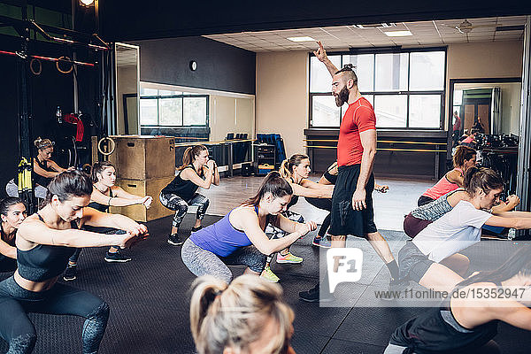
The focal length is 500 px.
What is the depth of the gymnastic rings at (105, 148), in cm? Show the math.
Edge pixels: (106, 136), (106, 156)
Physical size ≈ 24.5 cm
Apparent size = 156 − 136 = 20 px
Depth = focal length × physical size / apparent size = 500 × 24.5 / 20 = 612.5 cm
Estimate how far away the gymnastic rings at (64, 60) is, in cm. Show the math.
Edge pixels: (55, 65), (74, 65)
Physical size ≈ 21.8 cm
Apparent size = 74 − 55 = 19 px
Depth = focal length × physical size / apparent size = 500 × 21.8 / 19 = 573.7 cm
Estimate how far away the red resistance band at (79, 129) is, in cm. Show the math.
Edge pixels: (64, 114), (82, 141)
Physical size ≈ 40.9 cm
Apparent size = √((82 − 64)² + (141 − 114)²) = 32 px
Depth = focal length × physical size / apparent size = 500 × 40.9 / 32 = 639.1 cm
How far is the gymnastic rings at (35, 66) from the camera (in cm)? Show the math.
Edge pixels: (36, 58), (36, 75)
Physical size ≈ 20.3 cm
Apparent size = 75 − 58 = 17 px
Depth = focal length × physical size / apparent size = 500 × 20.3 / 17 = 597.1 cm
